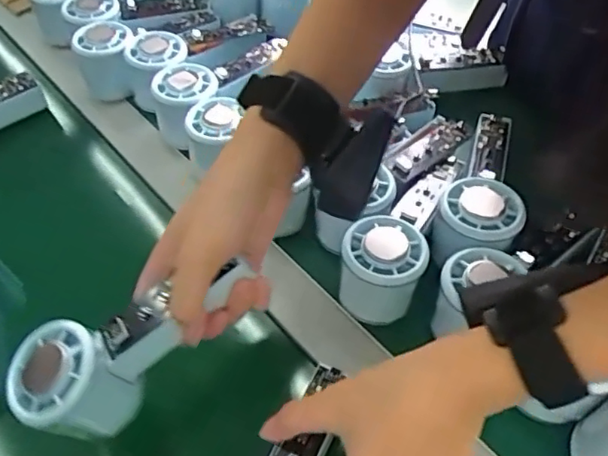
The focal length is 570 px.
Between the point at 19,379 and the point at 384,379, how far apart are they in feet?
0.663

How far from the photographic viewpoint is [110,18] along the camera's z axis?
575 millimetres

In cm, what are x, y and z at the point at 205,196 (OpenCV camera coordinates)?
(-5.5, -1.7, 31.7)

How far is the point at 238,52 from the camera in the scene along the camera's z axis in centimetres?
56.3

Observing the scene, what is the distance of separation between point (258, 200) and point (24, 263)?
0.561 m

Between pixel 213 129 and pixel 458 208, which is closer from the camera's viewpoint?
pixel 458 208

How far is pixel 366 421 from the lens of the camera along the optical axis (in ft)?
1.001

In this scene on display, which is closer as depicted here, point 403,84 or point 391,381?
point 391,381

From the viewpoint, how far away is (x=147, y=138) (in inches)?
21.75

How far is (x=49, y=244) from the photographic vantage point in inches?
31.62

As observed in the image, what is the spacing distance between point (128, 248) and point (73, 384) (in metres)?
0.735

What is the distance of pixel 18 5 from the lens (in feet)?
2.266

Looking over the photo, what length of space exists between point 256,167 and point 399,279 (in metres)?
0.126

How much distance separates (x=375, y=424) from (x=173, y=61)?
14.72 inches

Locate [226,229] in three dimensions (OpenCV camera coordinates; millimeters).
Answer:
(-43, 1, 316)

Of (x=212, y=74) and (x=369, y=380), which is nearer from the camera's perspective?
(x=369, y=380)

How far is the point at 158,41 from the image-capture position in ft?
1.758

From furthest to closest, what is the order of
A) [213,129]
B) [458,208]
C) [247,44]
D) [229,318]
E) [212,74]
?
[247,44] → [212,74] → [213,129] → [458,208] → [229,318]

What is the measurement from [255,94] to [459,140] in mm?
209

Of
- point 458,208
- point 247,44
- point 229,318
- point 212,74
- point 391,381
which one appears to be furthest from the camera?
point 247,44

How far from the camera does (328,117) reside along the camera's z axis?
0.340 m

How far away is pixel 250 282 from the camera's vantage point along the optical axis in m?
0.335

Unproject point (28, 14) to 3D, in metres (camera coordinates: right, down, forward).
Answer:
(-0.340, -0.263, 0.689)
